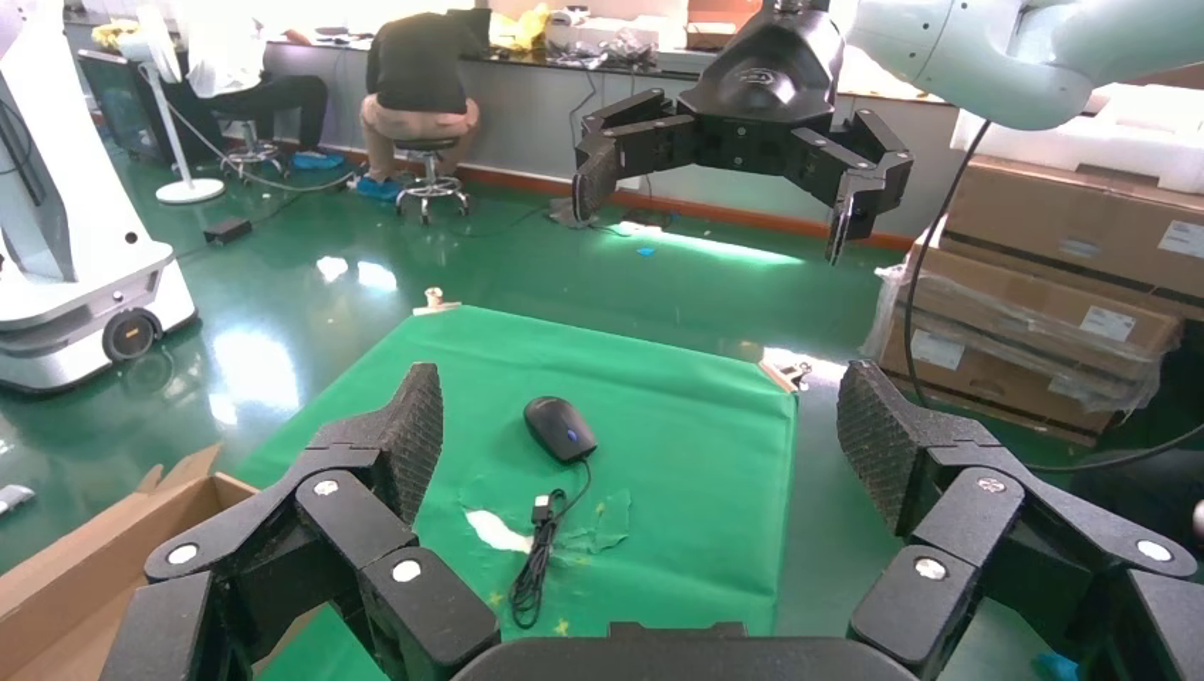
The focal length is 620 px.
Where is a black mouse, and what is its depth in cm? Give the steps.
Pixel: (560, 429)
Endpoints: (538, 442), (580, 414)
Span in pixels = √((580 − 538)² + (442 − 414)²) = 50 px
Actual span ≈ 6.2 cm
Depth = focal length × actual span / span in pixels = 620 × 6.2 / 50 = 76.9 cm
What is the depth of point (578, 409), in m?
0.800
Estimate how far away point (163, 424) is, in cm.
109.1
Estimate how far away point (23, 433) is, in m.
1.054
